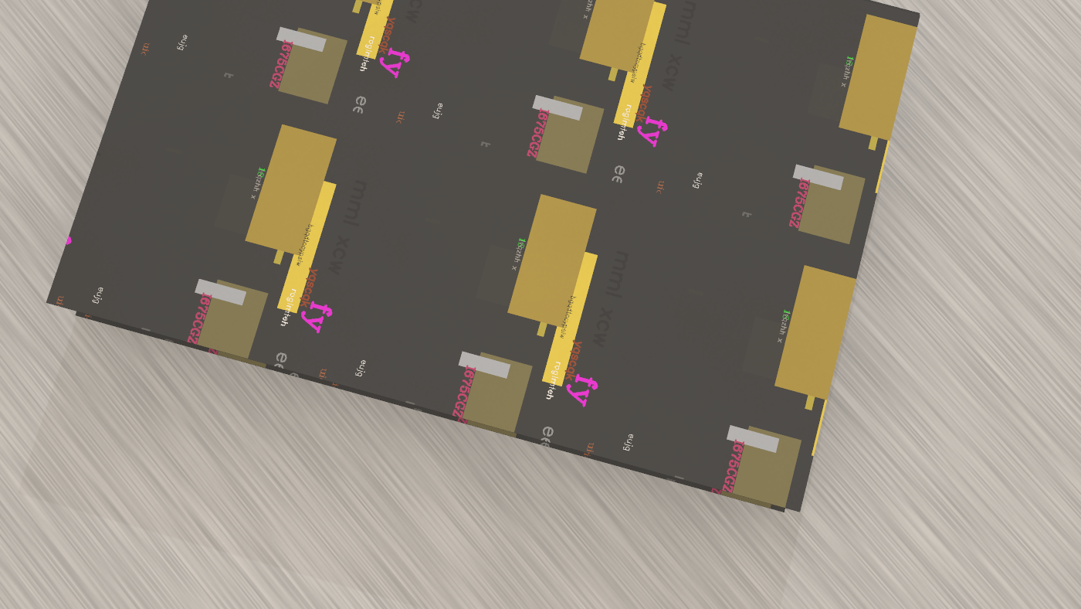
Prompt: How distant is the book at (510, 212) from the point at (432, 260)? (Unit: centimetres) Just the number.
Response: 2

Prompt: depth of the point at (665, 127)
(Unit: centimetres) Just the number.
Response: 34

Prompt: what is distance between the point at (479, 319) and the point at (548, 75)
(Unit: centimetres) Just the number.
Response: 7

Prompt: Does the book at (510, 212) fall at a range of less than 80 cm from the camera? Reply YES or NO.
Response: YES

